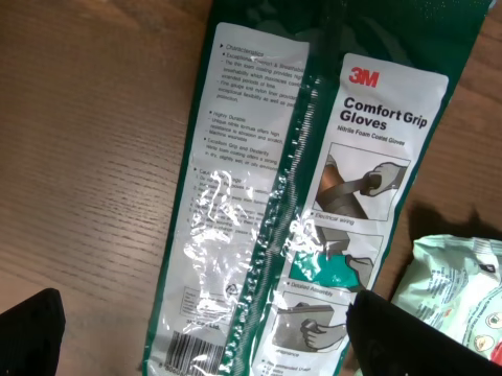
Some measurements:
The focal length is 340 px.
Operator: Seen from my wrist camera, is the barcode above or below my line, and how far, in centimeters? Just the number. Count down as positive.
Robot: +13.0
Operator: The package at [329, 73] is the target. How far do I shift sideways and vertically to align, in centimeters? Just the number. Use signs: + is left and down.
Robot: (-6.7, -4.8)
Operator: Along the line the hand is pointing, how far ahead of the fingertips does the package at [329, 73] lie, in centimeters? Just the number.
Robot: 11.6
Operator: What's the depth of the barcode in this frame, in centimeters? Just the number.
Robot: 22.8
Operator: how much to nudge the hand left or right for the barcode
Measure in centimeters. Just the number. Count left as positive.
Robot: +0.7
